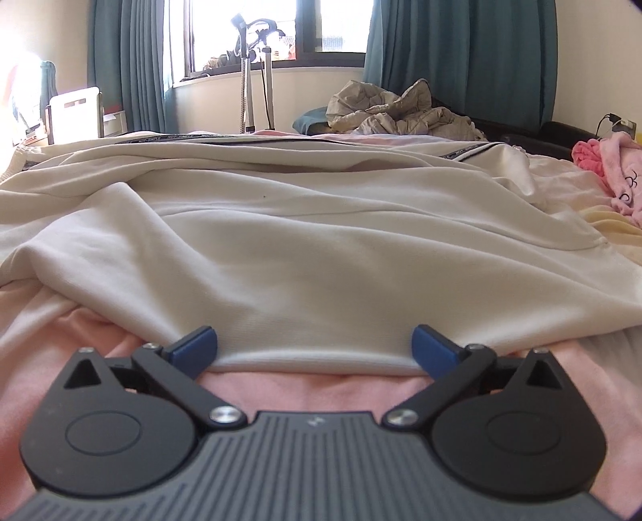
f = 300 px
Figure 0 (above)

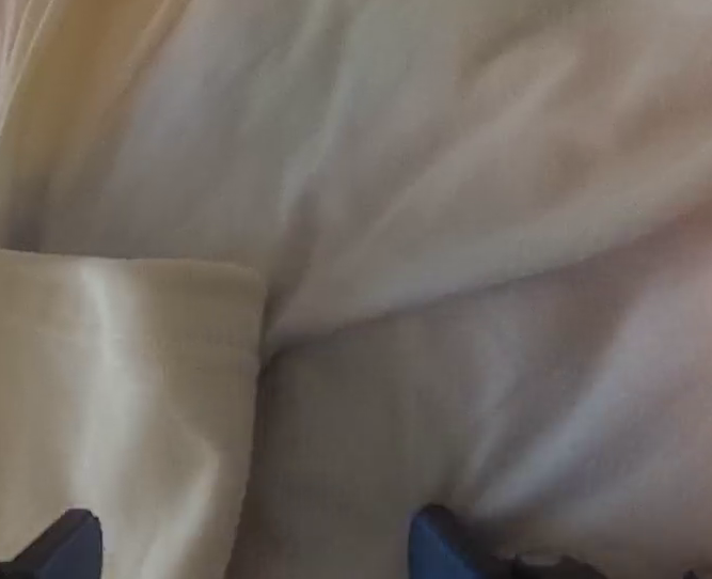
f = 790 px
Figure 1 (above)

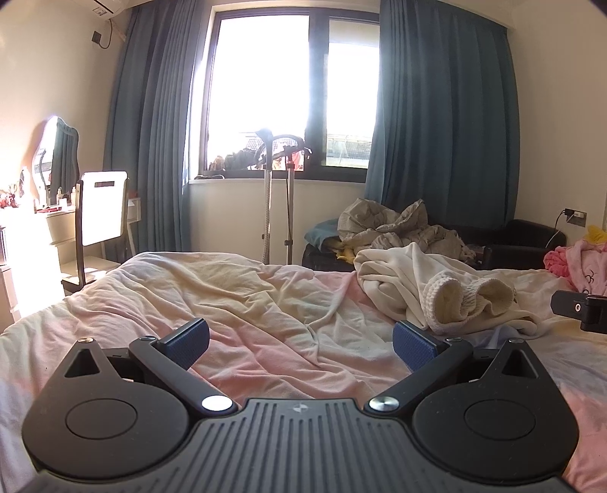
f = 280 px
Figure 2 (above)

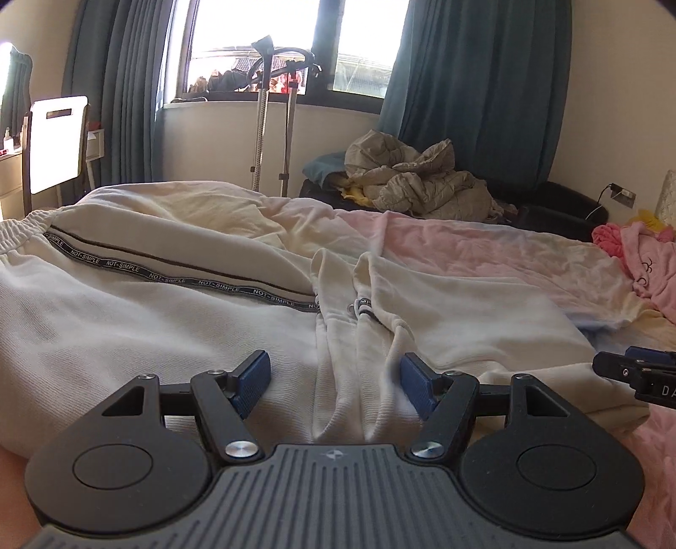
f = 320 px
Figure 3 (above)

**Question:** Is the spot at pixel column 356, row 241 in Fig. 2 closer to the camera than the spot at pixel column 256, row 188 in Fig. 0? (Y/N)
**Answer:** N

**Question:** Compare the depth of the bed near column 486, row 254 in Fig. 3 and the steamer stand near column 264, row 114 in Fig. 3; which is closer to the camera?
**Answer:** The bed

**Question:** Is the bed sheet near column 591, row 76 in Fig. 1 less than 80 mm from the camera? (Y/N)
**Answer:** N

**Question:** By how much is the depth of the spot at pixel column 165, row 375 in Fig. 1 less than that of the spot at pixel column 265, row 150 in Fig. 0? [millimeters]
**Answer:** 183 mm

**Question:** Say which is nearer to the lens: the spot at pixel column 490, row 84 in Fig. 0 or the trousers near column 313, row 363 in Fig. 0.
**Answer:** The trousers near column 313, row 363 in Fig. 0

